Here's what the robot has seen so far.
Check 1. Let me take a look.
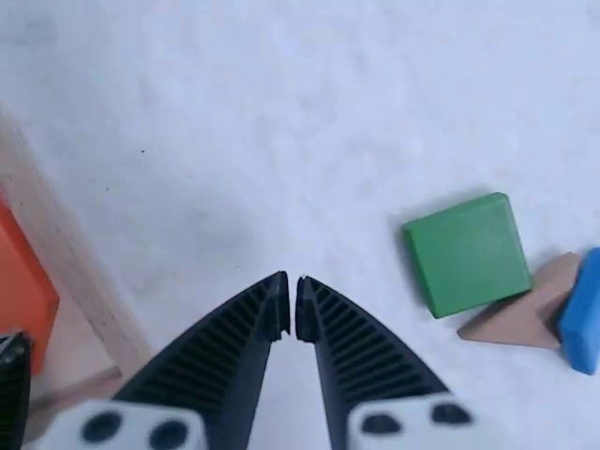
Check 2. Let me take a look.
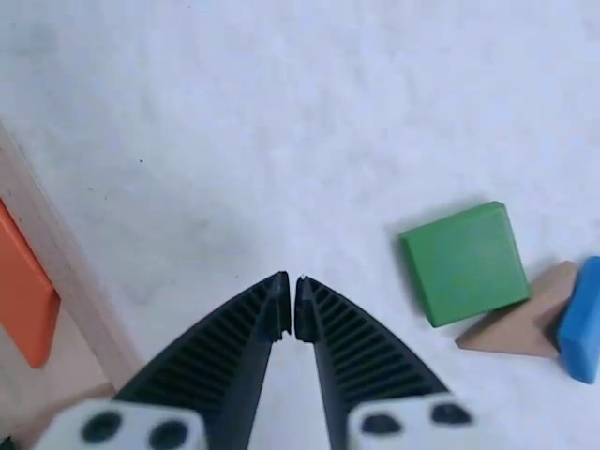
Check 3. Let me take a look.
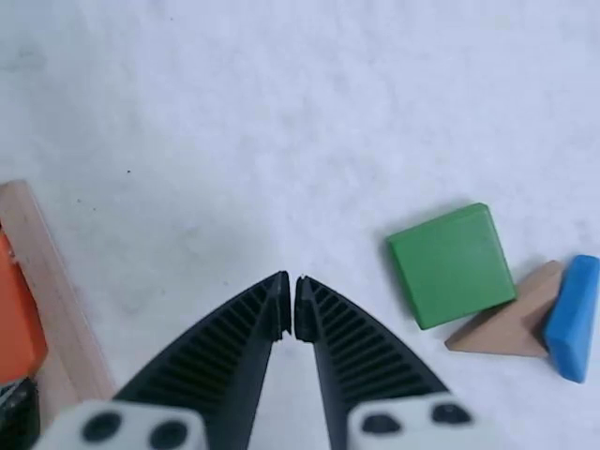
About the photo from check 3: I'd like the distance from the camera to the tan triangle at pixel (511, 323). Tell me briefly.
16.0 cm.
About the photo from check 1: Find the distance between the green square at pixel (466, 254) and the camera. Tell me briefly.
It's 15.2 cm away.
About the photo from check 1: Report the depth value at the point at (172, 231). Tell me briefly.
It's about 16.7 cm away.
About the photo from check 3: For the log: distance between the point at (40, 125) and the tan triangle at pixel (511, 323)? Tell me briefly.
~19.3 cm
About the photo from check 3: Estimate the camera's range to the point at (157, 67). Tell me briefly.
It's roughly 15.7 cm from the lens.
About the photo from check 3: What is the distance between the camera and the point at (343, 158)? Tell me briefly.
That's 15.8 cm.
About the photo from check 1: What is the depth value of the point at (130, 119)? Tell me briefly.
Looks like 15.9 cm.
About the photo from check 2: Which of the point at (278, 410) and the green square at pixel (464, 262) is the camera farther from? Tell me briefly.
The point at (278, 410) is deeper.
